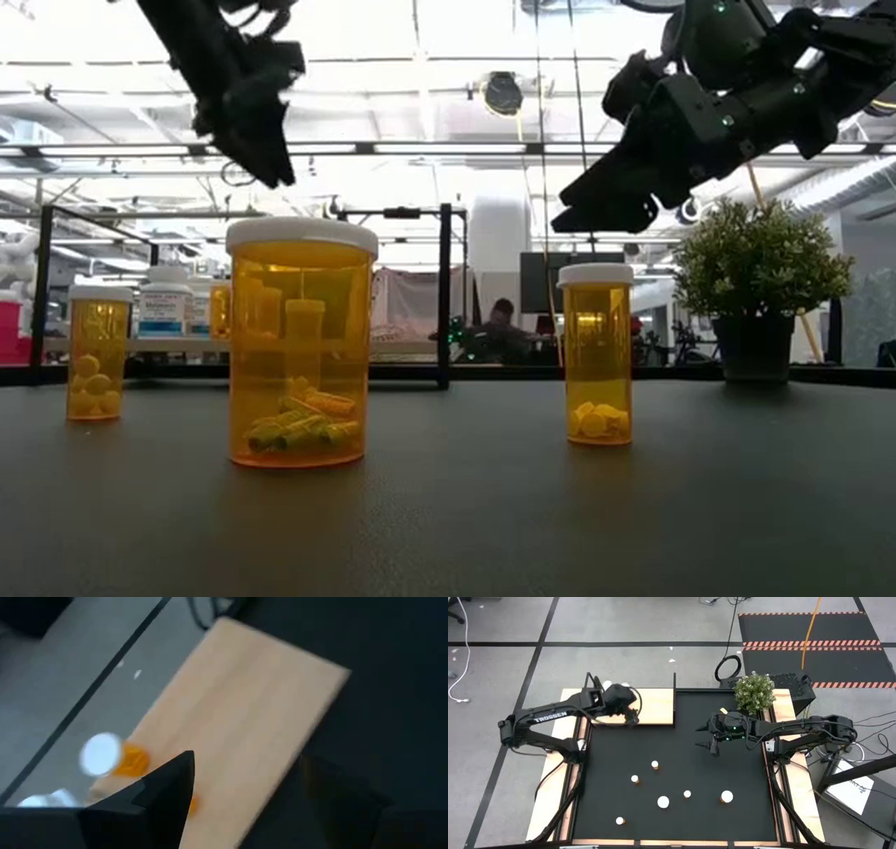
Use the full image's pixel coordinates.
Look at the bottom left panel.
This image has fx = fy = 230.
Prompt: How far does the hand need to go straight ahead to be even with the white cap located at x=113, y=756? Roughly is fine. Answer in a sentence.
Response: The fingertips would draw even with the white cap located at x=113, y=756 after a forward move of 11 cm.

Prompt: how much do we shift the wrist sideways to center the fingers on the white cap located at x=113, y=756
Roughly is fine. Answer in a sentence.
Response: The lateral shift required before the jaws line up with the white cap located at x=113, y=756 is 13 cm left.

